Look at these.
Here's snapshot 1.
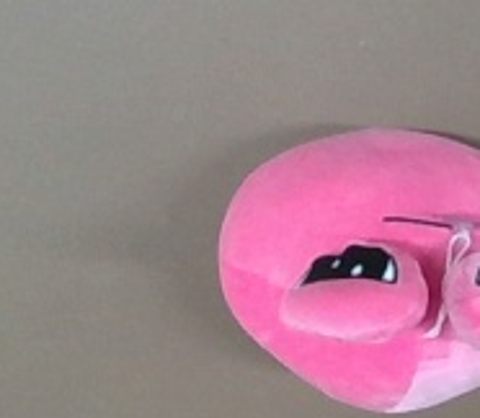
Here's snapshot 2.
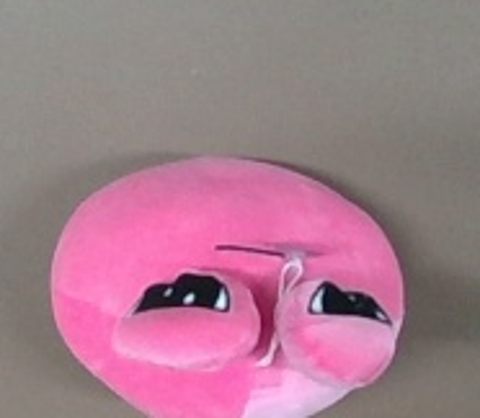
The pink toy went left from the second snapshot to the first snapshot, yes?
no
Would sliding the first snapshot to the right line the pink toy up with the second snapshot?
no
